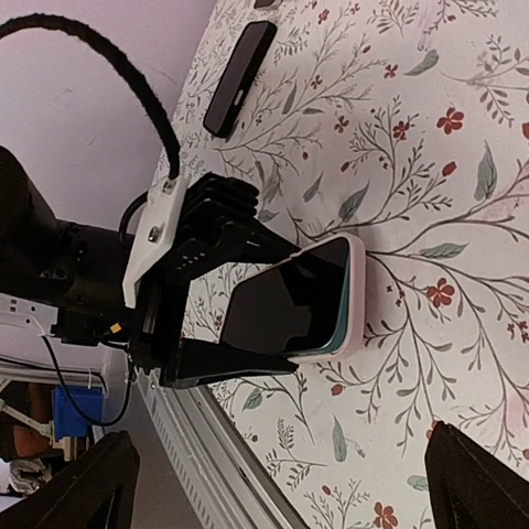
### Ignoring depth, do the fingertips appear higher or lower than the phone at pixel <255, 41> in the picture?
lower

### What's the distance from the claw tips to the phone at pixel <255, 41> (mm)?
~417 millimetres

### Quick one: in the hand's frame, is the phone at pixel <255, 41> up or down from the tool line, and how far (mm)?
up 155 millimetres

